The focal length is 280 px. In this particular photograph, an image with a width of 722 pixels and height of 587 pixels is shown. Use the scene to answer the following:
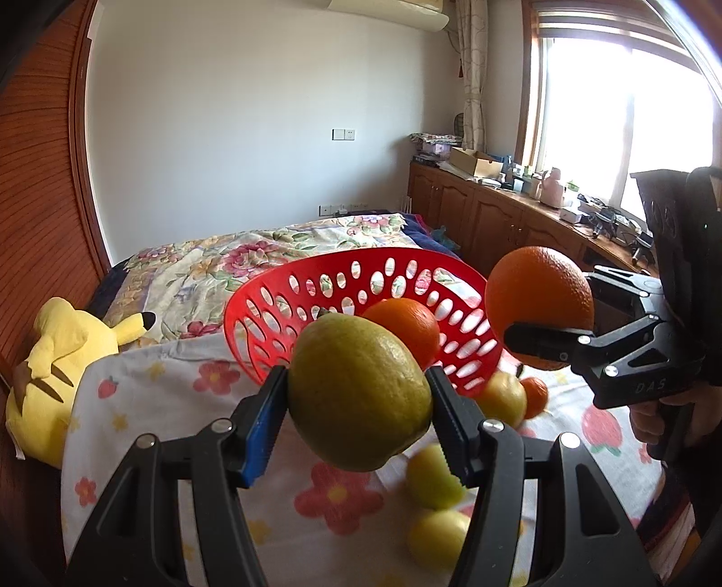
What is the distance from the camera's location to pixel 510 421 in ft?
0.65

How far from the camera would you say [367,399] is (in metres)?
0.09

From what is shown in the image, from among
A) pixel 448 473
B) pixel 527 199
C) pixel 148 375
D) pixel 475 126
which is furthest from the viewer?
pixel 475 126

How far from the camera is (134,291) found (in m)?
0.75

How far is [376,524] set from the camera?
0.529 ft

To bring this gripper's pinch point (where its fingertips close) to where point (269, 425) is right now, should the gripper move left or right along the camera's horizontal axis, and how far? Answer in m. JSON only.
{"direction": "left", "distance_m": 0.030}

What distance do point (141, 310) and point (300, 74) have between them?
172.9cm

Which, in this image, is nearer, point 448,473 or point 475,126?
point 448,473

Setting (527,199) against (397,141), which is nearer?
(527,199)

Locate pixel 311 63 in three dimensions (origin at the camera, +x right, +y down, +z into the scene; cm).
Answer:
(-32.5, -160.2, 135.4)

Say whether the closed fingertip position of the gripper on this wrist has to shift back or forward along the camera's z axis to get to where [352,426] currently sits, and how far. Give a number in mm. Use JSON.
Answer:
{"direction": "back", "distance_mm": 48}

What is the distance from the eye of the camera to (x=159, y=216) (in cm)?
155.6

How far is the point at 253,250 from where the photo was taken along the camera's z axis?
108.2cm

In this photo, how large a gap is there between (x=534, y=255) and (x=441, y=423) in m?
0.12

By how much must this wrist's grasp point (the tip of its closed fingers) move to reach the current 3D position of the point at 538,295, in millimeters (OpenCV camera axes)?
(102, -37, 3)

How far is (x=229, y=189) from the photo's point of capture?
1.68 meters

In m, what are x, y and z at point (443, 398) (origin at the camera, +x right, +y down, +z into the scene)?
(0.030, 0.035, 0.092)

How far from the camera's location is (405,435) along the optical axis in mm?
85

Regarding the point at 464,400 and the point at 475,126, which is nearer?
the point at 464,400

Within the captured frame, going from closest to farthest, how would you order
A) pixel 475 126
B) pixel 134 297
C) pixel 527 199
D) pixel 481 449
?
pixel 481 449
pixel 134 297
pixel 527 199
pixel 475 126

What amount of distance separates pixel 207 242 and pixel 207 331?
63.6cm

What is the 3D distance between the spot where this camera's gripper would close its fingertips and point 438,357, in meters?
0.17

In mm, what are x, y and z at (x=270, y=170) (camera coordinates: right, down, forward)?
(-620, -901, 1730)

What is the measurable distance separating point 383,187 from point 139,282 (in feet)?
6.15

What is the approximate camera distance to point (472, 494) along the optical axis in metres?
0.18

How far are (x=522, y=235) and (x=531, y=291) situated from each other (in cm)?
140.6

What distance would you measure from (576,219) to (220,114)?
2.18 meters
